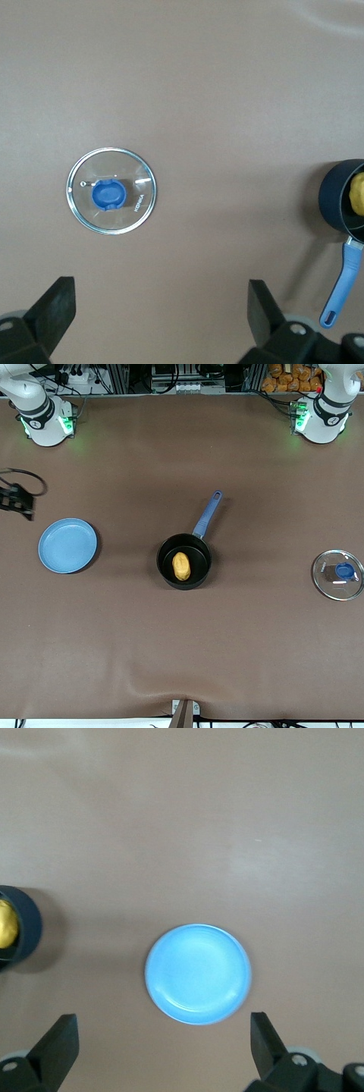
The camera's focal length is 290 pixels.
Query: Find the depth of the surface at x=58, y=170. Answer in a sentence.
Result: The photo places the surface at x=58, y=170 at a depth of 0.570 meters.
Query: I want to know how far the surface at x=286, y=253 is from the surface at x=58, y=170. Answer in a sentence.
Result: distance from the surface at x=286, y=253 to the surface at x=58, y=170 is roughly 0.501 meters
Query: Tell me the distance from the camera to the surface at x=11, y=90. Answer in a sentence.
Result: In this image, the depth of the surface at x=11, y=90 is roughly 0.548 meters.
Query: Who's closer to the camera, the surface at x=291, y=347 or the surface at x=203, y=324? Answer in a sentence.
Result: Comparing the surface at x=291, y=347 and the surface at x=203, y=324, the smaller distance from the camera belongs to the surface at x=291, y=347.
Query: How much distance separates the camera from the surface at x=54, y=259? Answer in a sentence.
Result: The surface at x=54, y=259 has a depth from the camera of 0.585 meters.
